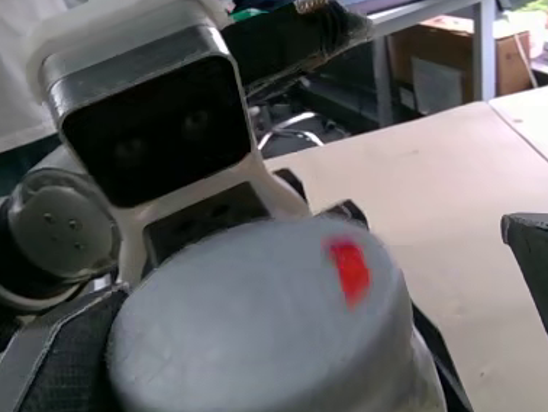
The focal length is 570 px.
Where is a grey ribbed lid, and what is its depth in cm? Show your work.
Pixel: (247, 357)
Endpoints: (112, 379), (409, 305)
Size in pixels = sqrt((409 - 112)^2 + (379 - 305)^2) = 306 px
Physical size: about 4.6 cm
Distance from the camera = focal length * physical size / size in pixels = 570 * 4.6 / 306 = 8.6 cm
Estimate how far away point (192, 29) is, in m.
0.121
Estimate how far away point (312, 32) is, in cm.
16.0
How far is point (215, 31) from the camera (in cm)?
12.3
